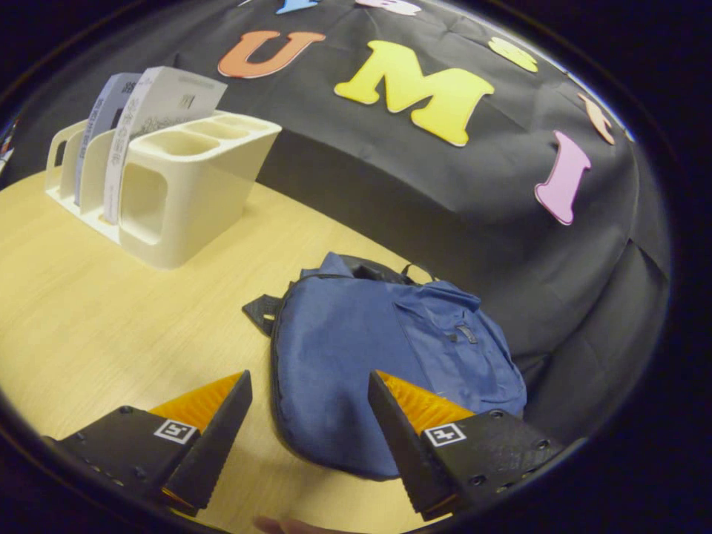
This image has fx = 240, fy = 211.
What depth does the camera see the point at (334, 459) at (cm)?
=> 13.1 cm.
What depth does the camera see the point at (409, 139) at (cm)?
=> 51.2 cm.
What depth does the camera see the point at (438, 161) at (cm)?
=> 52.1 cm.
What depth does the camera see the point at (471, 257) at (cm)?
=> 61.7 cm.
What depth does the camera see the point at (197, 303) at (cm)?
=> 22.0 cm.
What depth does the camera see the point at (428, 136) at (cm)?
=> 49.8 cm.
